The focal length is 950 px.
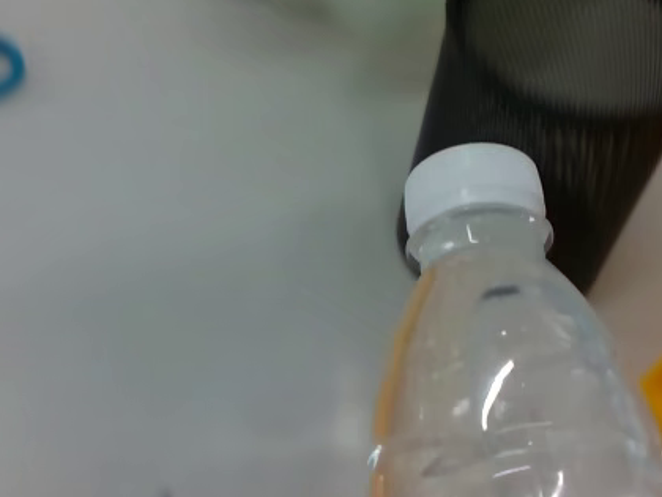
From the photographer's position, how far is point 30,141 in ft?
1.238

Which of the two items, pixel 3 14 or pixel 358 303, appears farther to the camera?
pixel 3 14

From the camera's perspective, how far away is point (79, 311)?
1.090 feet

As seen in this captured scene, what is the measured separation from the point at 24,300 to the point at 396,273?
0.135m

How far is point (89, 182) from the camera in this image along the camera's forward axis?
1.209ft

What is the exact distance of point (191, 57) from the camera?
16.48 inches

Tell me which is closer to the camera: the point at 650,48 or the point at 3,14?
the point at 650,48

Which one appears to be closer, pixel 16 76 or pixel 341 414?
pixel 341 414

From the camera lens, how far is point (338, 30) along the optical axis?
0.442m

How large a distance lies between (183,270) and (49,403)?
6.9 centimetres

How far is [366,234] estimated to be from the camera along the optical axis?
0.370 meters

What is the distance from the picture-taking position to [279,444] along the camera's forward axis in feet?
1.018

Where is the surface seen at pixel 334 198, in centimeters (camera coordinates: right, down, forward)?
(0.2, -2.0, 38.0)

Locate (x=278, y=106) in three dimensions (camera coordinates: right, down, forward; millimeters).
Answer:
(-23, -61, 408)

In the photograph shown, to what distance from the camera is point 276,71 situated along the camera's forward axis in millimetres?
420

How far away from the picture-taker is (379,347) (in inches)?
13.34

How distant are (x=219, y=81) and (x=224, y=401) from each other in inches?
6.14

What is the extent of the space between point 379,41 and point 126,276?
0.172 meters

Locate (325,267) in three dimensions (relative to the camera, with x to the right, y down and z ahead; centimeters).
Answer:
(-0.2, 0.7, 35.8)

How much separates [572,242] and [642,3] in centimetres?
8.2

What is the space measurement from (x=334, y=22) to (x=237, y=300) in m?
0.163
